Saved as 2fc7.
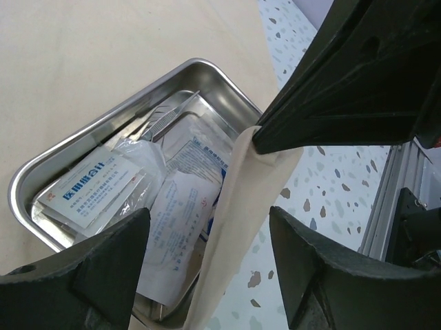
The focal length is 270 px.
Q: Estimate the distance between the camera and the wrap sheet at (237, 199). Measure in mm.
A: It's 161 millimetres away.
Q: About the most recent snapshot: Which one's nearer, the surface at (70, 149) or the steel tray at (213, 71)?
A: The surface at (70, 149), it seems.
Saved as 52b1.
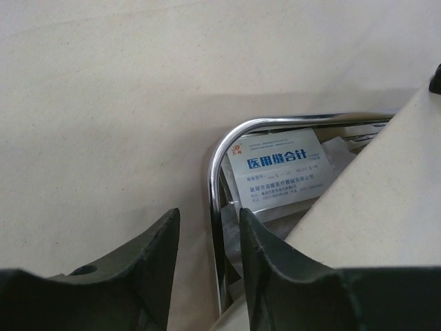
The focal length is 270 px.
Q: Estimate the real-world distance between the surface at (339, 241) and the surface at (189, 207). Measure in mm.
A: About 88 millimetres.
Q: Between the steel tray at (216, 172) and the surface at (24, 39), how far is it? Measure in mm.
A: Around 119 millimetres.
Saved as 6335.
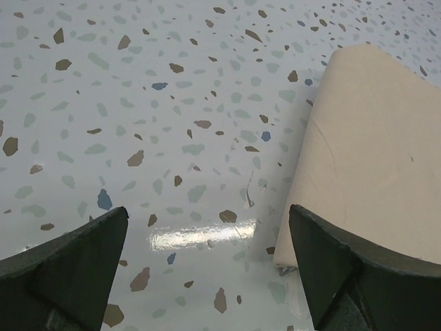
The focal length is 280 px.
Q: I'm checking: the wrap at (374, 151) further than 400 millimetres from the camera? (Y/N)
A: N
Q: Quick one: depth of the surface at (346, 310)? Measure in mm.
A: That's 85 millimetres.
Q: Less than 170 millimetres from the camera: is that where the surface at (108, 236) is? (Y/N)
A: Y
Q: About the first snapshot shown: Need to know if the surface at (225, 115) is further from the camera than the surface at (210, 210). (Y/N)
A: Y
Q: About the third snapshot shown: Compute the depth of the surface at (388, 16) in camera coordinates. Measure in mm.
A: Roughly 556 millimetres from the viewpoint.
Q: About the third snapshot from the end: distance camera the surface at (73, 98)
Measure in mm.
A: It's roughly 248 millimetres from the lens.
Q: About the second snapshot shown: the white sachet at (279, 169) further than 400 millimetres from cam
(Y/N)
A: N
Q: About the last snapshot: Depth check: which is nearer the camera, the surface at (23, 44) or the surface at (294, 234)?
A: The nearer one is the surface at (294, 234).
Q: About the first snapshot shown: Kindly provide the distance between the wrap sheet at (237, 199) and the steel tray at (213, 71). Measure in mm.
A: Roughly 196 millimetres.
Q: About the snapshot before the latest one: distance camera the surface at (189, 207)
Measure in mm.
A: The camera is 170 millimetres from the surface at (189, 207).
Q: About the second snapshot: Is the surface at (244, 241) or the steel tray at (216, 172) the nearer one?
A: The surface at (244, 241) is closest.
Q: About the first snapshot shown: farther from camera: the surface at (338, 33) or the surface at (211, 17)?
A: It would be the surface at (211, 17).
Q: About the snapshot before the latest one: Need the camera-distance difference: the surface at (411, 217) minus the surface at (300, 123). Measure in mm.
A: Depth difference is -41 millimetres.
